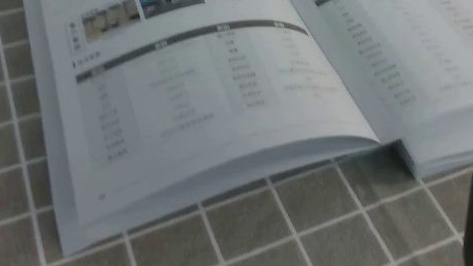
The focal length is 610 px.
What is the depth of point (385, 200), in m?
0.413
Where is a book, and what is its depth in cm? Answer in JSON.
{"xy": [216, 51], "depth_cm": 42.5}
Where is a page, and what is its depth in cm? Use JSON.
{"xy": [191, 69], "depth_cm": 41.6}
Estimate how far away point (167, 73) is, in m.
0.416
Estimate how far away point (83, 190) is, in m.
0.384
